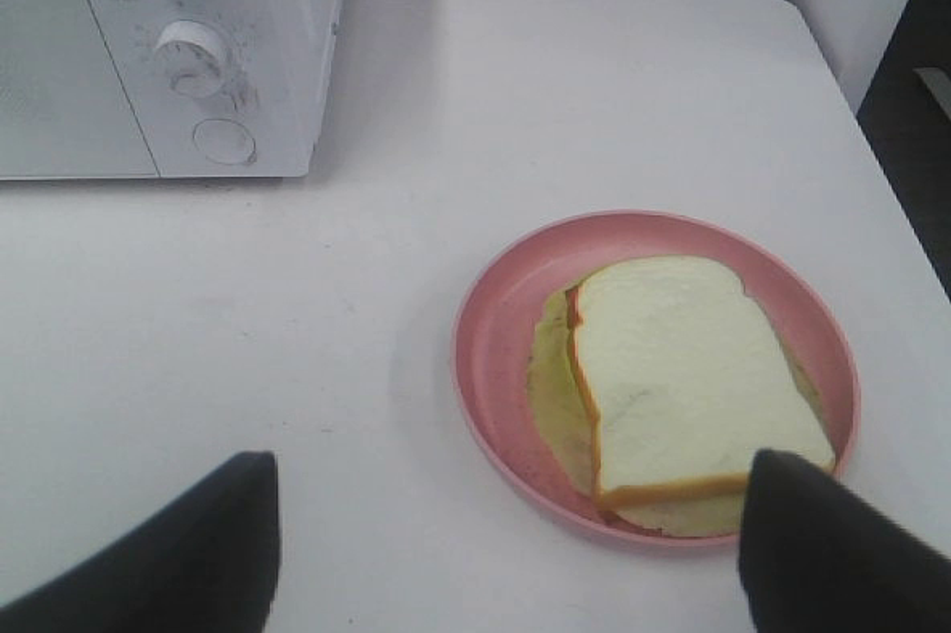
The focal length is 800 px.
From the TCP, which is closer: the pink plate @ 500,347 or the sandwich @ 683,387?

the sandwich

